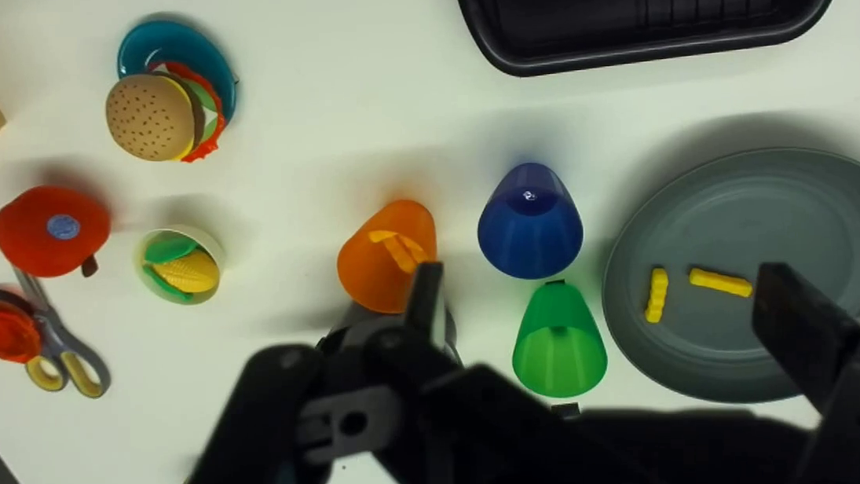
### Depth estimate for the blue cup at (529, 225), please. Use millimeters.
Its depth is about 491 mm.

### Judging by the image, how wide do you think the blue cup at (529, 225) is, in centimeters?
Close to 8.0 cm.

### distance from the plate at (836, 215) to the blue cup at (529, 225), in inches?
Looks like 10.0 in.

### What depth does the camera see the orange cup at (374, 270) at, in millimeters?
Its depth is about 489 mm.

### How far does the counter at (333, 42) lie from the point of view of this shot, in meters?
About 0.454 m.

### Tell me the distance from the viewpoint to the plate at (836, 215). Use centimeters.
47.8 cm or so.

